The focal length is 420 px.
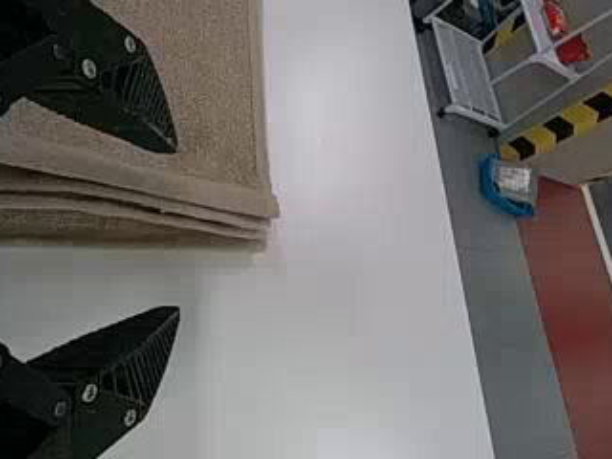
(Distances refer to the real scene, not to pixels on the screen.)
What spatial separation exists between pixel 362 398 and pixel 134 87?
22.1cm

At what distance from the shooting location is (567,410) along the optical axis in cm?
172.4

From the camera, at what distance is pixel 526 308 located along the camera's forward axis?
1.80 metres

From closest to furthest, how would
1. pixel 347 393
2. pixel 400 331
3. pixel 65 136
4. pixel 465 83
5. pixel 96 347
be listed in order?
pixel 96 347
pixel 65 136
pixel 347 393
pixel 400 331
pixel 465 83

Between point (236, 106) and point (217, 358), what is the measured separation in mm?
160

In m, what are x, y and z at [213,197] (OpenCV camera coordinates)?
(-0.050, -0.017, 0.230)

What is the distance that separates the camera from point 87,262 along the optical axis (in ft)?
0.71

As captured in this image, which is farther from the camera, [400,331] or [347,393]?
[400,331]

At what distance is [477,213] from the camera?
1.83 metres

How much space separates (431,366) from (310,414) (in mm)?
106

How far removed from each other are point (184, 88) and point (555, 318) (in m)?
2.13

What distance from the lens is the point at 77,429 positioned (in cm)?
12.0

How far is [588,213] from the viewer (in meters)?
2.48

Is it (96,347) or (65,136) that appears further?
(65,136)

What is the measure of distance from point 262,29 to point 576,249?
2482mm

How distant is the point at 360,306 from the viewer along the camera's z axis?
11.43 inches

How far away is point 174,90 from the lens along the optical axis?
25.8 cm

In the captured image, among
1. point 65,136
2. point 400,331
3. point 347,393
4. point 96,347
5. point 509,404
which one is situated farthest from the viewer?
point 509,404

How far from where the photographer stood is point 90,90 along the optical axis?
0.13 m

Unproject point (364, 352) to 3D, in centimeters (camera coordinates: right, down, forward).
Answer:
(4.0, 8.3, 27.9)

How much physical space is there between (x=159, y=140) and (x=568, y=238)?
2.57 meters

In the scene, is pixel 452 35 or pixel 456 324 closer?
pixel 456 324

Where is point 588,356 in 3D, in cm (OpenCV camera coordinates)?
(138.7, 62.6, 194.6)
